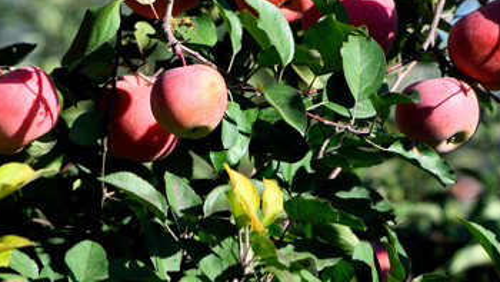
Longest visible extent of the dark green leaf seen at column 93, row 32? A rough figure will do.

8 centimetres

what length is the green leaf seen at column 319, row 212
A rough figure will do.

7 centimetres

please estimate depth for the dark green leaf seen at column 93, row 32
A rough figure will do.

119 centimetres

